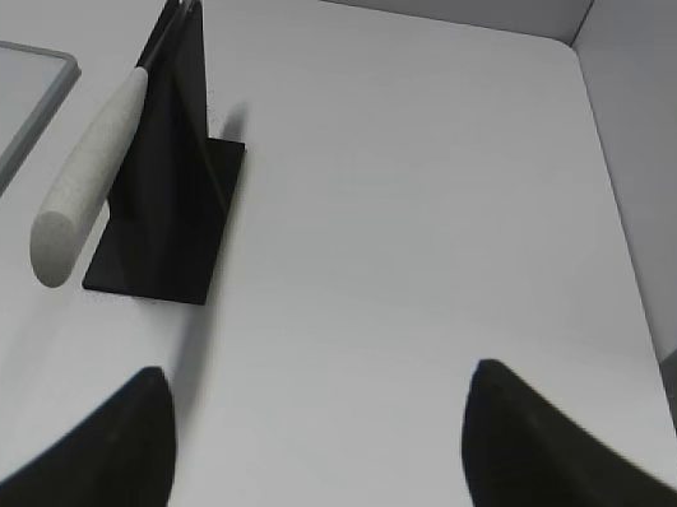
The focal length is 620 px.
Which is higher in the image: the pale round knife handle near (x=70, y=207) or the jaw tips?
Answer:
the pale round knife handle near (x=70, y=207)
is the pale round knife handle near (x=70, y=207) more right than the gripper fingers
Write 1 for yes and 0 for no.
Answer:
0
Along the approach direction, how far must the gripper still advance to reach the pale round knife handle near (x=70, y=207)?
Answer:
0.142 metres
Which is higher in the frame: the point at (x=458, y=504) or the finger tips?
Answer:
the finger tips
